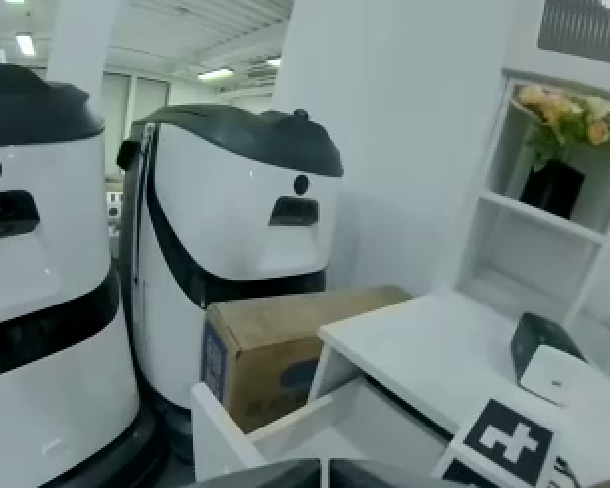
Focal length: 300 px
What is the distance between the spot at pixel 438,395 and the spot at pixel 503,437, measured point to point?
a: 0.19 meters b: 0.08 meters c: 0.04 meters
a
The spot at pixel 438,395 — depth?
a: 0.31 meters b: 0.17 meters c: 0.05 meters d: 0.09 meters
a
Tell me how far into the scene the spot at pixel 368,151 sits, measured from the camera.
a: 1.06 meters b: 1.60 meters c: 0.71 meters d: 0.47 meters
a
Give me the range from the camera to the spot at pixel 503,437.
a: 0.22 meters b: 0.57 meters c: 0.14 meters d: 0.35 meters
c
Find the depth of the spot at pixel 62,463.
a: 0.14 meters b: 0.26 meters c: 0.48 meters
c
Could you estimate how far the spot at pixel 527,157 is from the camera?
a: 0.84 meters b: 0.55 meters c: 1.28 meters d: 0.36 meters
b
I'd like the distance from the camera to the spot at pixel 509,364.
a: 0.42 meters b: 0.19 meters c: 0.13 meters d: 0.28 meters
a
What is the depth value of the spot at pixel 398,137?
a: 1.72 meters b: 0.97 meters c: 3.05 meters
b
